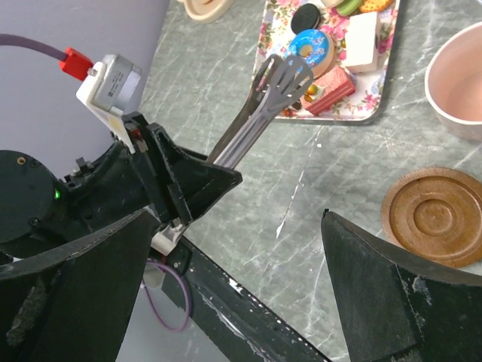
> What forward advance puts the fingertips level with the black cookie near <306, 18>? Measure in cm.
38 cm
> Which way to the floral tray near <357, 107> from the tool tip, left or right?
Right
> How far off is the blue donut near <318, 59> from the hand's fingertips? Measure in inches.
13 in
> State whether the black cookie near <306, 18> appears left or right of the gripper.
Right
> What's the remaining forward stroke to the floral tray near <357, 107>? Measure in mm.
242 mm
